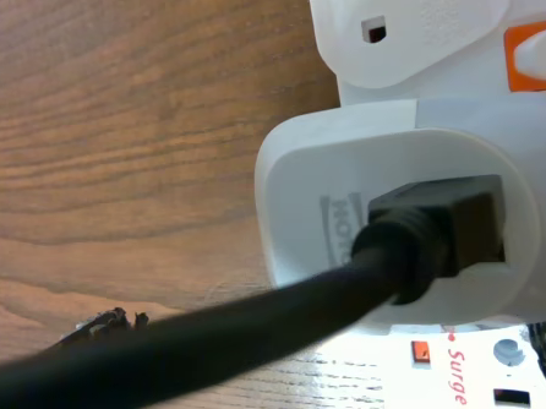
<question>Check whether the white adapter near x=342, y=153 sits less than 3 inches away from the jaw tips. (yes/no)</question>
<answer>yes</answer>
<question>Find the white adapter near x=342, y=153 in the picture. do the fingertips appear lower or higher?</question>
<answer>lower</answer>
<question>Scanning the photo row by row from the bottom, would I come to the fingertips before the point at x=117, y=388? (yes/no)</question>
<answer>no</answer>
